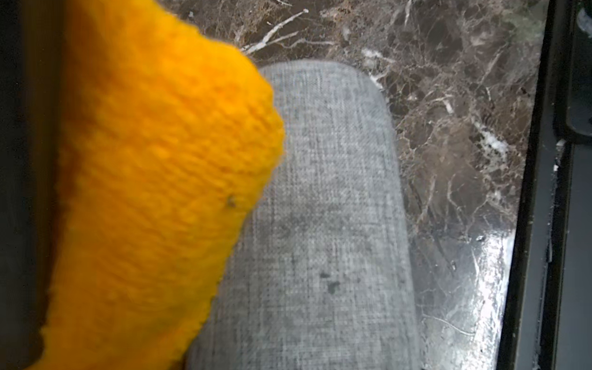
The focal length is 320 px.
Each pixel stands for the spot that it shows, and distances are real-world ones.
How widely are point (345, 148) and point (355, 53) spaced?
192 millimetres

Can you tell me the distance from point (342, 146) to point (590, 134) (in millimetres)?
192

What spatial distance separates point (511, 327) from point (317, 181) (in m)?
0.154

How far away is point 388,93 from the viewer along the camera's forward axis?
23.9 centimetres

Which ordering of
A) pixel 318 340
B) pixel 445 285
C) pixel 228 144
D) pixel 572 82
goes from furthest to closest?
pixel 572 82 → pixel 445 285 → pixel 318 340 → pixel 228 144

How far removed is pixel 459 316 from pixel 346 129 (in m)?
0.136

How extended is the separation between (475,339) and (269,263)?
15.0 centimetres

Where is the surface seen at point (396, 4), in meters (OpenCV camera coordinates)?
(0.086, -0.141, 0.275)

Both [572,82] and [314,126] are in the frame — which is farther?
[572,82]

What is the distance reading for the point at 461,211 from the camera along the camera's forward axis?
194mm

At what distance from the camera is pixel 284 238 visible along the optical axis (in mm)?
79

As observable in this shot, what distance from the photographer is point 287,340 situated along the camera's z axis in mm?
70

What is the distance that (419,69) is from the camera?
0.799 ft

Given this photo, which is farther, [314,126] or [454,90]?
[454,90]

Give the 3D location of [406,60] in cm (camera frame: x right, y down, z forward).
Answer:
(8.6, -8.9, 24.9)

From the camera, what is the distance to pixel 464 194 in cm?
19.8

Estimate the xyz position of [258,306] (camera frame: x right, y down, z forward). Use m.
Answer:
(-0.009, 0.027, 0.073)

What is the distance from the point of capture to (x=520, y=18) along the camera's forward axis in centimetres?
24.7

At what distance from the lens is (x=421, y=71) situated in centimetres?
24.3

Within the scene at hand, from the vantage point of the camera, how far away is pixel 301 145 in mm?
92

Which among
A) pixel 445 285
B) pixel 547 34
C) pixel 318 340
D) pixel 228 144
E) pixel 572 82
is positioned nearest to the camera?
pixel 228 144

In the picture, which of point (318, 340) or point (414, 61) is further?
point (414, 61)

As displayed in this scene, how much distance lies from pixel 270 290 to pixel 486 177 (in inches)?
7.17
